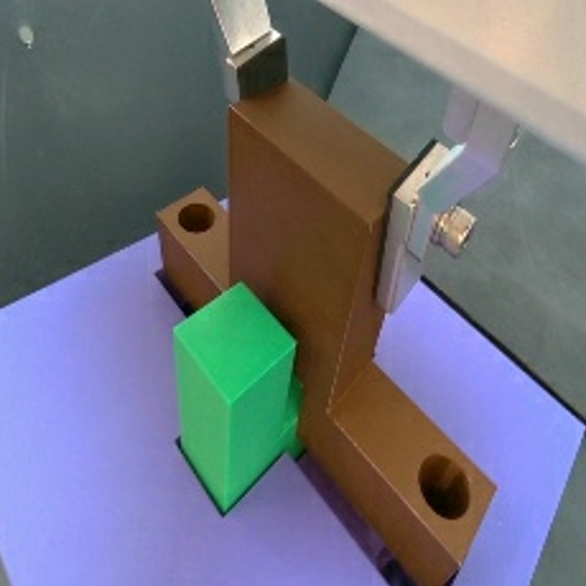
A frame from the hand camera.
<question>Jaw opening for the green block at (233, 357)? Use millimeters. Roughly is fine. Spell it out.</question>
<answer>Forty-nine millimetres.</answer>
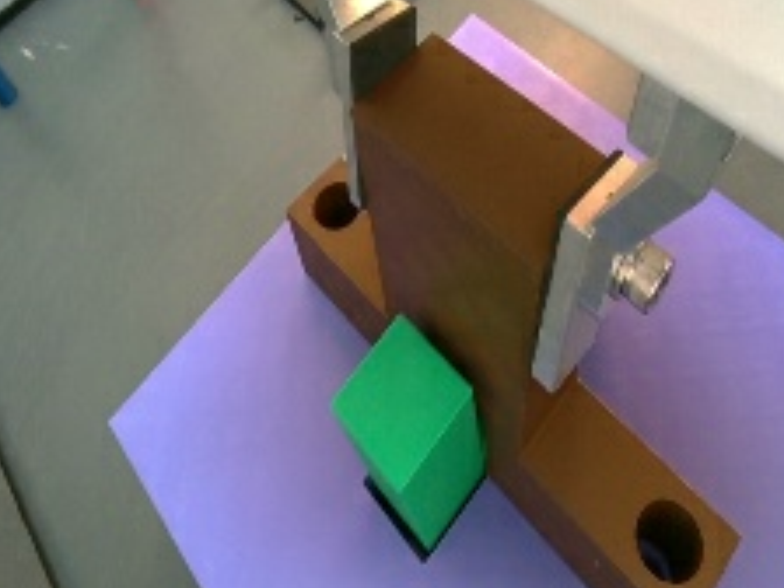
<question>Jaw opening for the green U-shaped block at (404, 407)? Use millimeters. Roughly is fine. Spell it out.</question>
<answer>Thirty-four millimetres.</answer>
